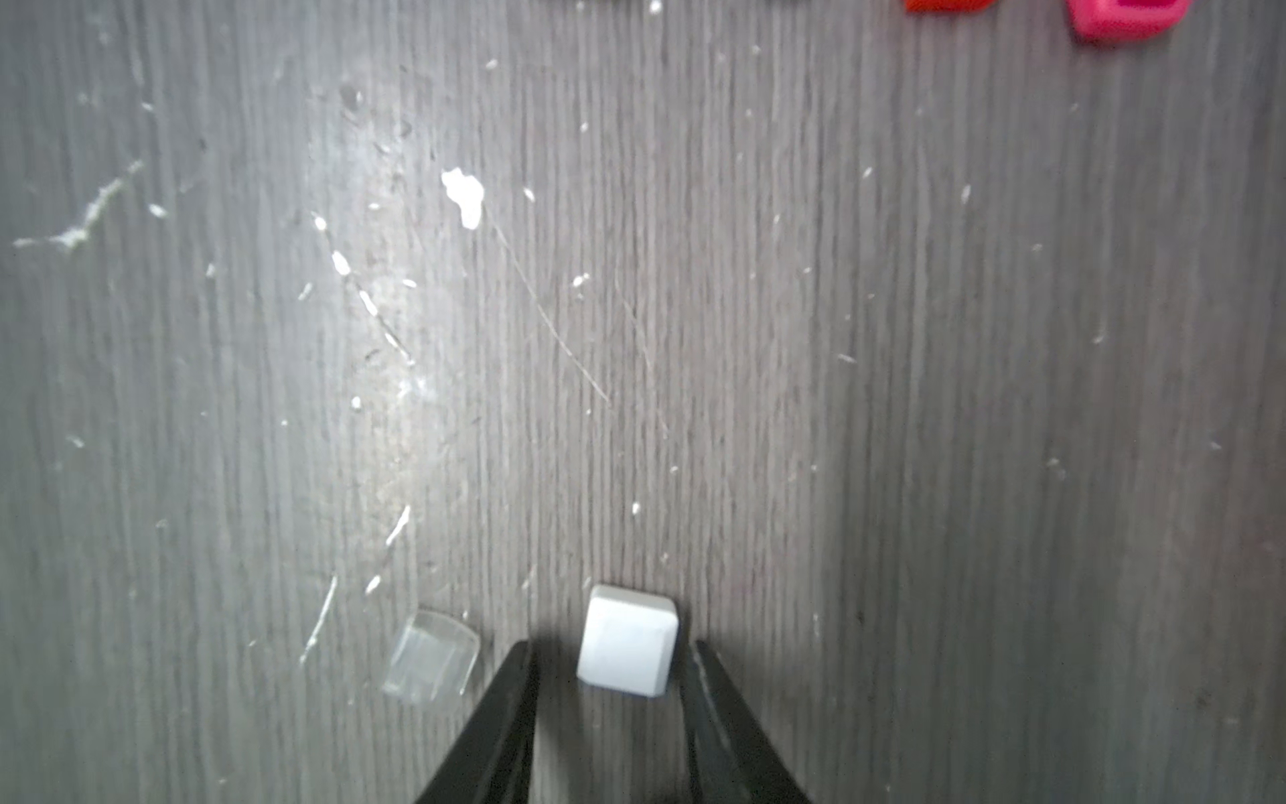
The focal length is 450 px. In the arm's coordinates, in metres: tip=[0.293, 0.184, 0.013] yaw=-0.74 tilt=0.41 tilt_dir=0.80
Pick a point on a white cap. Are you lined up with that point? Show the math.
White cap: pixel (627, 644)
Going straight down, the gripper lands at: (622, 662)
Gap right in the image ~ 0.001 m
Gap up in the image ~ 0.006 m
Image right, in the arm's axes = (cos(yaw), sin(yaw)) = (cos(-0.74), sin(-0.74)) = (0.738, -0.674)
Image up, in the arm's axes = (-sin(yaw), cos(yaw)) = (0.674, 0.738)
Move = gap right * image right + gap up * image up = 0.001 * (0.738, -0.674) + 0.006 * (0.674, 0.738) = (0.005, 0.004) m
New position = tip + move = (0.293, 0.184) + (0.005, 0.004) = (0.298, 0.188) m
Length of the move = sqrt(0.005**2 + 0.004**2) = 0.006 m
Lined up (within 0.02 m)? 0.006 < 0.02, so yes
